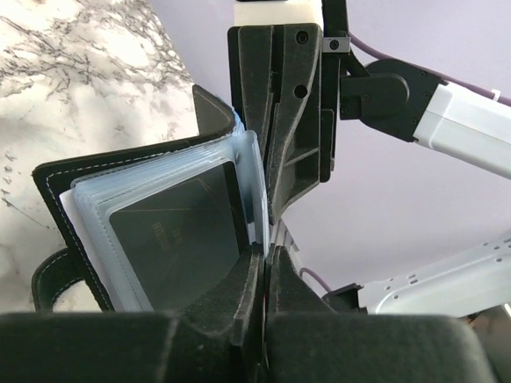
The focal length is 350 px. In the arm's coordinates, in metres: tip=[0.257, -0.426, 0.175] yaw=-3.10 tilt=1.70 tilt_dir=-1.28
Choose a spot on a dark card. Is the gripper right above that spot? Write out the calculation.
Dark card: at (182, 236)
Spot straight below the gripper: (17, 352)
Error right in the image ≈ -0.021 m (as if seen from straight overhead; perspective puts the point's pixel right of the landing spot)
Error up in the image ≈ 0.007 m
Image right, in the arm's axes = (cos(yaw), sin(yaw)) = (cos(-3.10), sin(-3.10)) = (-0.999, -0.042)
Image up, in the arm's axes = (-sin(yaw), cos(yaw)) = (0.042, -0.999)
Move = error right × image right + error up × image up = -0.021 × (-0.999, -0.042) + 0.007 × (0.042, -0.999) = (0.021, -0.006) m
Target = tip + move = (0.257, -0.426) + (0.021, -0.006) = (0.278, -0.432) m
Length of the move = √(0.021² + (-0.006)²) = 0.022 m
Lined up (within 0.02 m)? 0.022 ≥ 0.02, so no
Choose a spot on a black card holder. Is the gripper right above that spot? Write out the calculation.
Black card holder: at (59, 174)
Spot straight below the gripper: (17, 352)
Error right in the image ≈ -0.070 m (as if seen from straight overhead; perspective puts the point's pixel right of the landing spot)
Error up in the image ≈ -0.007 m (as if seen from straight overhead; perspective puts the point's pixel above the landing spot)
Image right, in the arm's axes = (cos(yaw), sin(yaw)) = (cos(-3.10), sin(-3.10)) = (-0.999, -0.042)
Image up, in the arm's axes = (-sin(yaw), cos(yaw)) = (0.042, -0.999)
Move = error right × image right + error up × image up = -0.070 × (-0.999, -0.042) + (-0.007) × (0.042, -0.999) = (0.070, 0.010) m
Target = tip + move = (0.257, -0.426) + (0.070, 0.010) = (0.327, -0.416) m
Length of the move = √(0.070² + 0.010²) = 0.071 m
Lined up (within 0.02 m)? 0.071 ≥ 0.02, so no
